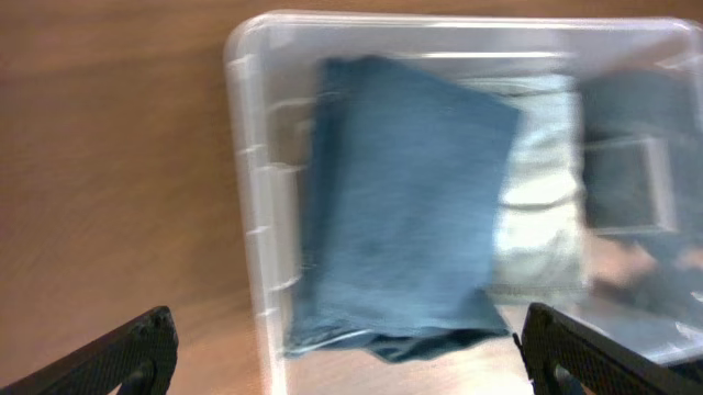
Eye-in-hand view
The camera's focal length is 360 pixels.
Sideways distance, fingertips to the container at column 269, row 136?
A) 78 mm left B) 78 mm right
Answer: A
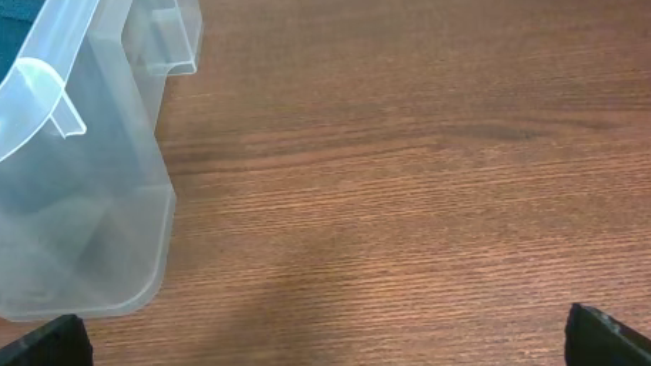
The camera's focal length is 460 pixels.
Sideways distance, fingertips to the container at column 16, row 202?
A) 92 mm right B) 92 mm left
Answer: B
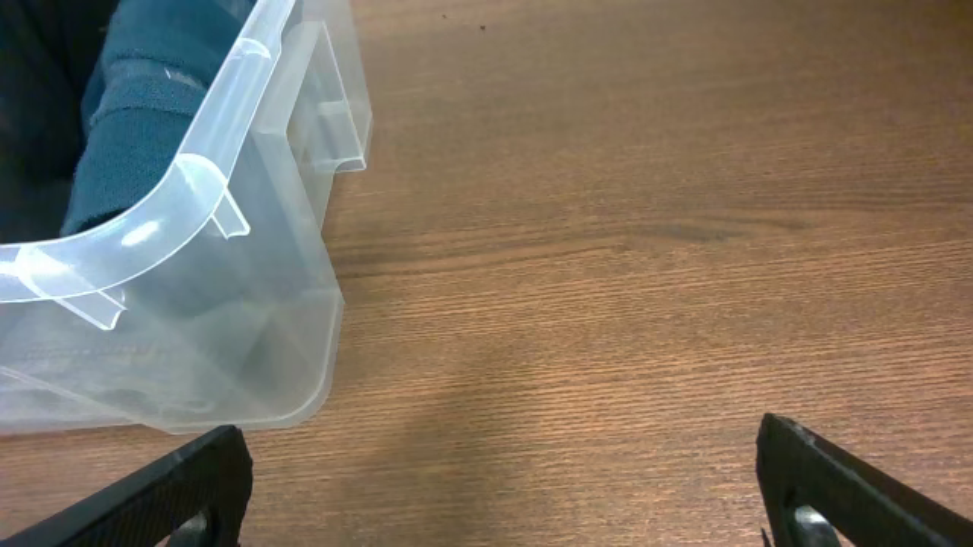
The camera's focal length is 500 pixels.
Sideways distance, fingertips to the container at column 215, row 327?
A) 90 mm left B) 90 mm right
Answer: A
